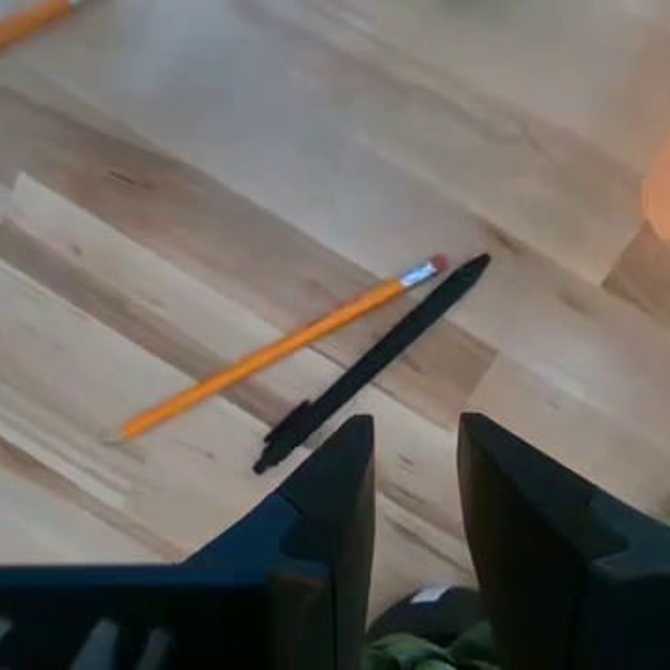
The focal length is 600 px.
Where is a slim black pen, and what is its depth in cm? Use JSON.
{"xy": [309, 415], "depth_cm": 27.7}
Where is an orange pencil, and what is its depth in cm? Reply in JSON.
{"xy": [430, 268], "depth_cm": 25.2}
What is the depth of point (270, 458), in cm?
28.6
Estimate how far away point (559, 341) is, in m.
0.25
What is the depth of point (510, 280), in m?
0.25
